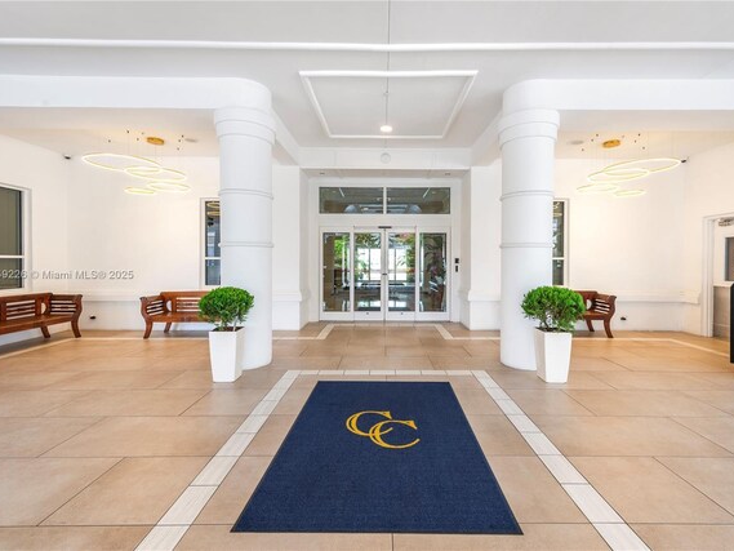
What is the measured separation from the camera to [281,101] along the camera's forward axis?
5.14m

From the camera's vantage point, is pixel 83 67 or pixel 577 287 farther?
pixel 577 287

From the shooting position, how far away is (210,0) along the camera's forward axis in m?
3.29

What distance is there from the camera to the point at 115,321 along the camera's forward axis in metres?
7.73

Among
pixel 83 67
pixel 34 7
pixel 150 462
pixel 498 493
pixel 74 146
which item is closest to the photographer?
pixel 498 493

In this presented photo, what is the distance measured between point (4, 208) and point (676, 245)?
12742 millimetres

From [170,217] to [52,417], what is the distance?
525cm

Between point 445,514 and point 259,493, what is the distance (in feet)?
3.52

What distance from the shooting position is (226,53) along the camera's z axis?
4076 millimetres

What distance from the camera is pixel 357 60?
411 cm

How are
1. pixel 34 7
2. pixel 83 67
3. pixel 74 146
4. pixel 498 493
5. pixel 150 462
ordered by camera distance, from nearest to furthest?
pixel 498 493 → pixel 150 462 → pixel 34 7 → pixel 83 67 → pixel 74 146

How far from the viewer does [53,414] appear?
340cm

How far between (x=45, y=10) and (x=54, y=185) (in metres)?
5.15

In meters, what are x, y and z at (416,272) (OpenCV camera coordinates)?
(1.16, -0.06, 8.52)

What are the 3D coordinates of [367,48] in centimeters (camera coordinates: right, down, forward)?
(1, -234, 379)

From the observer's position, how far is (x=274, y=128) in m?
4.90

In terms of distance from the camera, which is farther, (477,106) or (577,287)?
(577,287)

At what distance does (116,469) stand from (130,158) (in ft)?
16.0

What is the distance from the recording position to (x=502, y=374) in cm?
444

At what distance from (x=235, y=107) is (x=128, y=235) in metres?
4.78

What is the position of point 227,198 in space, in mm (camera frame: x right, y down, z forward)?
(-1715, -957, 4610)

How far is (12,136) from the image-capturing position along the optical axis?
21.5 ft
